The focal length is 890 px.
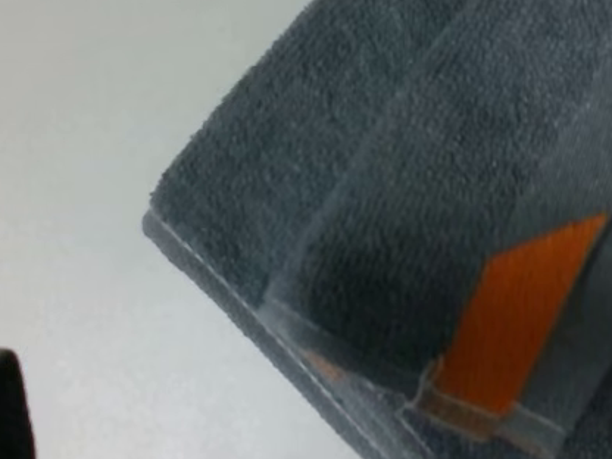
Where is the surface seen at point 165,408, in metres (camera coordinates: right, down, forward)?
(-0.037, 0.048, 0.247)

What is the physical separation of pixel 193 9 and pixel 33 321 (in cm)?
9.7

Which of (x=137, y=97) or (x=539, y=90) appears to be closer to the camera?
(x=539, y=90)

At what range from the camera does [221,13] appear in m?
0.245

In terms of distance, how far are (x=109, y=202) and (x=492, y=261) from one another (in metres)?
0.116

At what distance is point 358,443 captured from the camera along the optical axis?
228 millimetres

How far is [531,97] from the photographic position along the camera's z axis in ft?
0.606

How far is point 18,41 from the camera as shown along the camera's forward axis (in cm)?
25.8

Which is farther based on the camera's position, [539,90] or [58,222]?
[58,222]

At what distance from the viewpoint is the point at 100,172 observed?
25.2cm

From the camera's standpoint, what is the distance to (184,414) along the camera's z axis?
0.245m

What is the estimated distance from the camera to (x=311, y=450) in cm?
23.7

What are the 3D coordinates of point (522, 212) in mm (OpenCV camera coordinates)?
(45, -3, 182)

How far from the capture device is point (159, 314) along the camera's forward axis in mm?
247

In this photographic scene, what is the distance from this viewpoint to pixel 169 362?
0.809 ft

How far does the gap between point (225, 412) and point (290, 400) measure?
18 mm

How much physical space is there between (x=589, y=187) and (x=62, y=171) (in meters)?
0.146

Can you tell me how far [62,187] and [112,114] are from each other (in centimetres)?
2.5

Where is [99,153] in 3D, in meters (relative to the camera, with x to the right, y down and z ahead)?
(-0.057, -0.021, 0.252)

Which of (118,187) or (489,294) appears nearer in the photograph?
(489,294)

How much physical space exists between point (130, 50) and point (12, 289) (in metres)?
0.074
